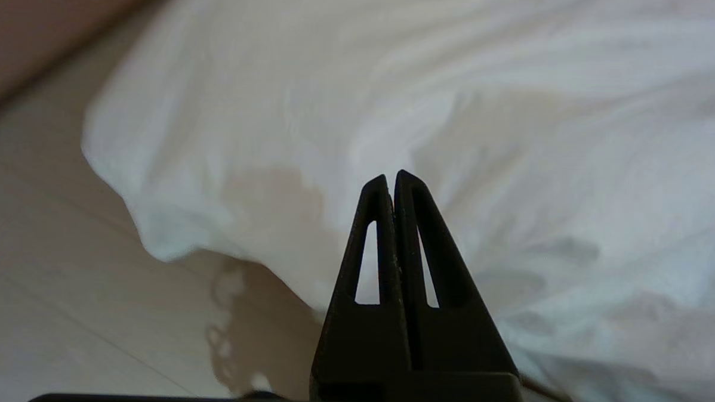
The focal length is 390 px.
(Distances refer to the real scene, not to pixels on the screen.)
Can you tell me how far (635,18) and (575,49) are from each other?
7.9 centimetres

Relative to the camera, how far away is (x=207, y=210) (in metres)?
0.417

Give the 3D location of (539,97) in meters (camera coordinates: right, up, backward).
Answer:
(0.161, 0.092, -0.344)

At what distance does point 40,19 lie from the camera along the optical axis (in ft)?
2.981

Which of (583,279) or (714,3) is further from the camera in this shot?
(714,3)

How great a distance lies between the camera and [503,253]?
1.016 feet

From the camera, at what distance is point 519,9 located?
1.270ft

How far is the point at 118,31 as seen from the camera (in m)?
1.072

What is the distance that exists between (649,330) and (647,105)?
187mm

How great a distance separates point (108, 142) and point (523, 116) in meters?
0.458

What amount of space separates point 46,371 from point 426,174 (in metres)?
0.863

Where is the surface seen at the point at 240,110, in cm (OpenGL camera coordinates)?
(-11.5, 9.0, -38.5)

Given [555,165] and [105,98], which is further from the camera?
[105,98]

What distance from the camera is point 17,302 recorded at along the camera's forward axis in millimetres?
797

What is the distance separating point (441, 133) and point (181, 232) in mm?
365

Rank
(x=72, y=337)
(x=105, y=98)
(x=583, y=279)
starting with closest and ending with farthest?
(x=583, y=279) < (x=105, y=98) < (x=72, y=337)

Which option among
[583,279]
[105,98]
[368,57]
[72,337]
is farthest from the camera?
[72,337]

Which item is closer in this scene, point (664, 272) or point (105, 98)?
point (664, 272)

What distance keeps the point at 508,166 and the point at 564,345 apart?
0.173m

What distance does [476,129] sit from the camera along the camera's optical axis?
342 mm

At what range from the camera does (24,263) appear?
826 mm

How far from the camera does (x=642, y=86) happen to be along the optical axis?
1.146 feet

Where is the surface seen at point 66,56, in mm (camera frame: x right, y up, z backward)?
(-760, 377, -1010)
